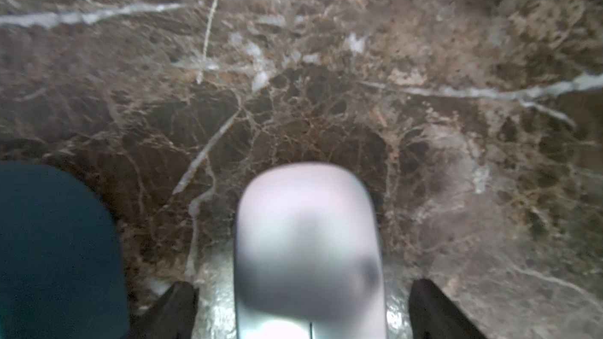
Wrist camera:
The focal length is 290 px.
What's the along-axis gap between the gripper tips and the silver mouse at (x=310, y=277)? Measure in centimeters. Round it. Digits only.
1

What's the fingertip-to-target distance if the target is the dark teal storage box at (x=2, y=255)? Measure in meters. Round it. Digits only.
0.08

